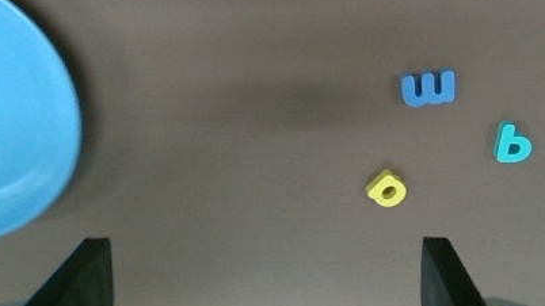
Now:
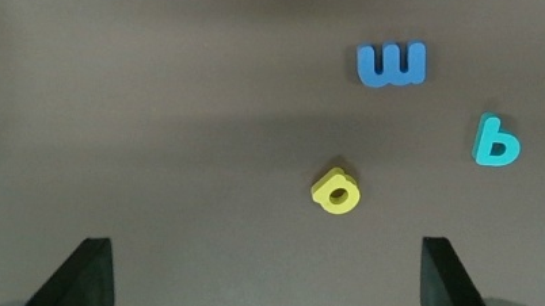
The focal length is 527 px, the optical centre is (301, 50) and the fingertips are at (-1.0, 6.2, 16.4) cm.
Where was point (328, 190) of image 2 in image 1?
[381, 188]
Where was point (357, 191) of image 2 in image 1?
[403, 188]
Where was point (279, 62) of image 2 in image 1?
[341, 91]
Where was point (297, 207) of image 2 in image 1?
[356, 203]
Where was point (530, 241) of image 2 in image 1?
[543, 221]
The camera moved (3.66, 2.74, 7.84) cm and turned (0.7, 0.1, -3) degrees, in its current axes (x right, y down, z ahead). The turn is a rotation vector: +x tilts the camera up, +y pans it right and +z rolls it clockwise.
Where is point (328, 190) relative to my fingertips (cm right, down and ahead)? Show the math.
Same point in image 1: (381, 188)
Lens distortion: small
Corrected for the turn = (381, 188) rotated by (-0.7, -0.1, 3) degrees = (373, 199)
Shift in x = 373 − 328 = 45 px
Pixels from centre = 373 − 301 = 72 px
Depth = (focal length × move right − pixels from centre × move ahead) ÷ shift = (527 × 3.66 − 72 × 7.84) ÷ 45 = (1928.82 − 564.48) ÷ 45 = 1364.34 ÷ 45 = 30.3 cm
Right of the camera = (x − centre x) × depth ÷ focal length = (328 − 301) × 30.3 ÷ 527 = 1.6 cm
Down from the camera = (y − centre y) × depth ÷ focal length = (190 − 50) × 30.3 ÷ 527 = 8.0 cm
From the fingertips = (right, down, depth) − fingertips = (1.6, 8.0, 30.3) − (-1.0, 6.2, 16.4) = (2.6, 1.8, 13.9) cm
Is that point where the fingertips would close? no
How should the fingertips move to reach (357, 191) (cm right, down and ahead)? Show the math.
Same point in image 1: (403, 188)
Lens distortion: small
Corrected for the turn = (403, 188) rotated by (-0.7, -0.1, 3) degrees = (395, 200)
Shift in x = 395 − 357 = 38 px
Pixels from centre = 395 − 301 = 94 px
Depth = (focal length × move right − pixels from centre × move ahead) ÷ shift = (527 × 3.66 − 94 × 7.84) ÷ 38 = (1928.82 − 736.96) ÷ 38 = 1191.86 ÷ 38 = 31.4 cm
Right of the camera = (x − centre x) × depth ÷ focal length = (357 − 301) × 31.4 ÷ 527 = 3.3 cm
Down from the camera = (y − centre y) × depth ÷ focal length = (191 − 50) × 31.4 ÷ 527 = 8.4 cm
From the fingertips = (right, down, depth) − fingertips = (3.3, 8.4, 31.4) − (-1.0, 6.2, 16.4) = (4.3, 2.2, 15.0) cm
Is that point where the fingertips would close? no
